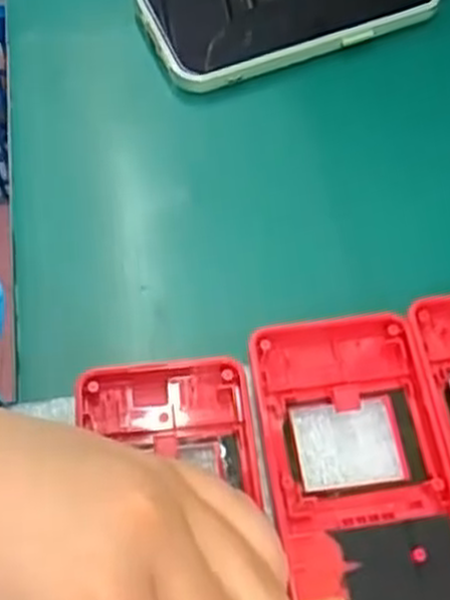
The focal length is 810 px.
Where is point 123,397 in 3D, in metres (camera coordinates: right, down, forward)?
(-0.038, 0.035, 0.302)

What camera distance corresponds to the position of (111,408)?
30.1 centimetres

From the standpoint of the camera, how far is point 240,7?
58.4 cm

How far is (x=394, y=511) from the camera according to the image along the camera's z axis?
0.952ft

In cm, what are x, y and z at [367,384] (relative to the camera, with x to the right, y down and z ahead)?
(5.3, 3.1, 31.1)

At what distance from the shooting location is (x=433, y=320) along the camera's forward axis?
0.32 metres

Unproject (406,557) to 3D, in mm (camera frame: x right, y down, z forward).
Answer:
(59, 83, 281)

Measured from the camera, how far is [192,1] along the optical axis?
58.2cm

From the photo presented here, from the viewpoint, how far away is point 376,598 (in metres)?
0.28

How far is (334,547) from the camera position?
0.926 ft

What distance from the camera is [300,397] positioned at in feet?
1.01

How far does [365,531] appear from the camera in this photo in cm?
28.5
